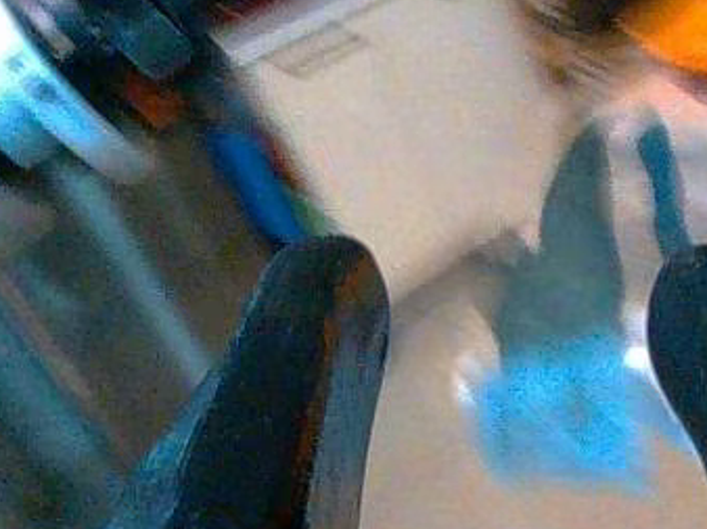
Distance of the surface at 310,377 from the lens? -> 2.8 inches
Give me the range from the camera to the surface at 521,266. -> 14.4 inches
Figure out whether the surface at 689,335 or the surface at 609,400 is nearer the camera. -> The surface at 689,335
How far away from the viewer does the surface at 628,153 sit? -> 12.0 inches
